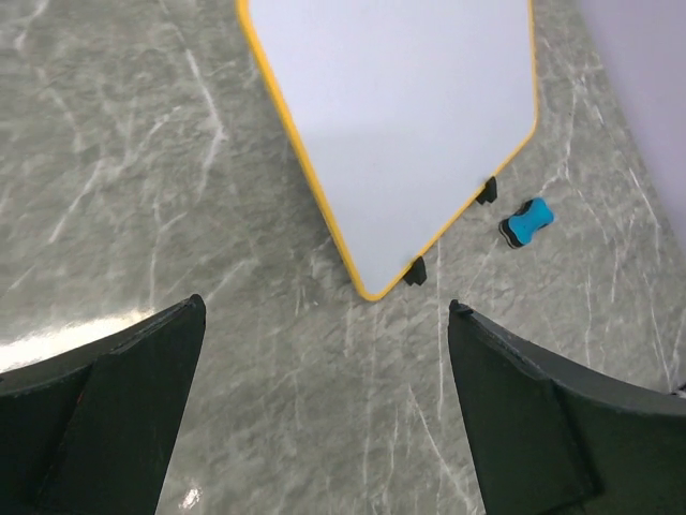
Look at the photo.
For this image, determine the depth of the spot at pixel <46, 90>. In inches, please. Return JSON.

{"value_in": 14.3}

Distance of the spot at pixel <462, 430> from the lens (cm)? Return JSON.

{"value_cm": 43.2}

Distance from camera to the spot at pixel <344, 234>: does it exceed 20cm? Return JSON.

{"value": true}

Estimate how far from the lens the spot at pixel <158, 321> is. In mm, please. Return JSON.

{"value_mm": 121}

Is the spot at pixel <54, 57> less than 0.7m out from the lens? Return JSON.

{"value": true}

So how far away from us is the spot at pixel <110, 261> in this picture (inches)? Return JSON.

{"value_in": 13.8}

